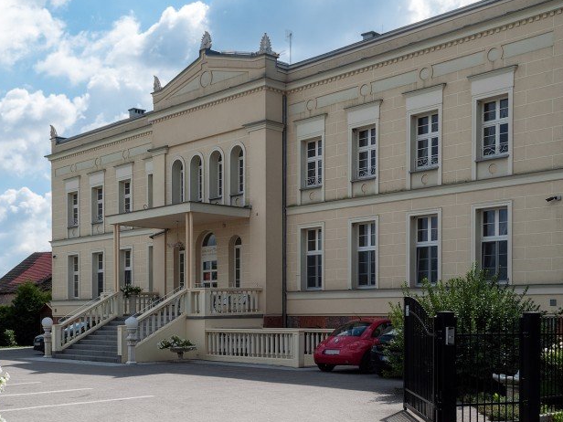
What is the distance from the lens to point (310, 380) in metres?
19.7

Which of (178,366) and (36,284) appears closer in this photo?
(178,366)

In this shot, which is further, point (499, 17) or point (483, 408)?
point (499, 17)

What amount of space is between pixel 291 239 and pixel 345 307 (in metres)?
3.56

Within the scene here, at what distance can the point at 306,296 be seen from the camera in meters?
28.4

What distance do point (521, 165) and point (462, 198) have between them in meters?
2.12

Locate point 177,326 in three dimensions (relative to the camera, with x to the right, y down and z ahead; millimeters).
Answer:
(-3334, 3718, 27593)

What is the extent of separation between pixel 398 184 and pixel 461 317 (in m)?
10.3

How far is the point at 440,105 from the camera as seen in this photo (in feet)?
80.1

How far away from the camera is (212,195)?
31.4 metres

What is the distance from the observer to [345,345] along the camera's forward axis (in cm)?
2133

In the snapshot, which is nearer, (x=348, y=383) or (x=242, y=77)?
(x=348, y=383)

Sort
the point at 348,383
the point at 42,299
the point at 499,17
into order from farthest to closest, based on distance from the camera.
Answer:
the point at 42,299
the point at 499,17
the point at 348,383

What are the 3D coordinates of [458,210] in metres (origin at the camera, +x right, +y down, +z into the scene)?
(5.02, -0.01, 23.71)

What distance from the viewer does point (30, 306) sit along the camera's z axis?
43584mm

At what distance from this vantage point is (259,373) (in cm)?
2194

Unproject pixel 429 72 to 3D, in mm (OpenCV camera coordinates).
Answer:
(4410, -4136, 24813)

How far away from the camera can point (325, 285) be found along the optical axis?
27.8 metres

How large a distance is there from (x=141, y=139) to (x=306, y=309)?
43.3 ft

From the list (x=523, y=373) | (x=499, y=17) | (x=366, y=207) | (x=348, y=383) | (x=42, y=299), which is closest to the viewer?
(x=523, y=373)

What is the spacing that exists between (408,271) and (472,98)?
548 centimetres

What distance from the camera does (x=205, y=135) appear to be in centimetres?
3162

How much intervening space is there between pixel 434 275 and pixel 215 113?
36.2 feet
